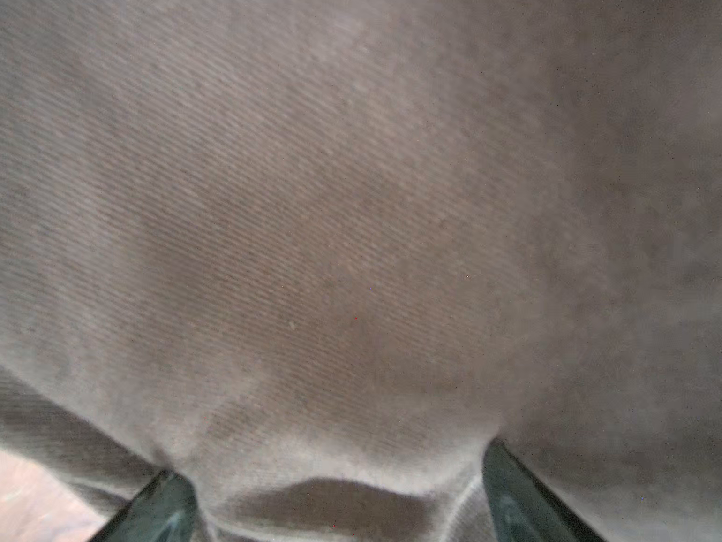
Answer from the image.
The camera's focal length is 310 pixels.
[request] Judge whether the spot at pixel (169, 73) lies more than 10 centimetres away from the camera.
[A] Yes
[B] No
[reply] B
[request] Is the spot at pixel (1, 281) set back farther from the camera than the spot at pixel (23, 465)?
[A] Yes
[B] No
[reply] B
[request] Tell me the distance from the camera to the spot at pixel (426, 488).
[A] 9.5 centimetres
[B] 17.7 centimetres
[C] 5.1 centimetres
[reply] A
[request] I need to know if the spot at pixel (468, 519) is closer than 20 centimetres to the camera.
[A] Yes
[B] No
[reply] A
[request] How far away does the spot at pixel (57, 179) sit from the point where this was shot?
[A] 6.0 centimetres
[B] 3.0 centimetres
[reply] A
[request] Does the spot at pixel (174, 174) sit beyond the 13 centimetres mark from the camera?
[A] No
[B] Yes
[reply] A
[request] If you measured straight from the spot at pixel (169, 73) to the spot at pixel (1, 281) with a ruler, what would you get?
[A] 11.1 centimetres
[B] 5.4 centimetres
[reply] B
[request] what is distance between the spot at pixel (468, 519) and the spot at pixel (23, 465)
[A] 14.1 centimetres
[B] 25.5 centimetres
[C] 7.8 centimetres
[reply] A
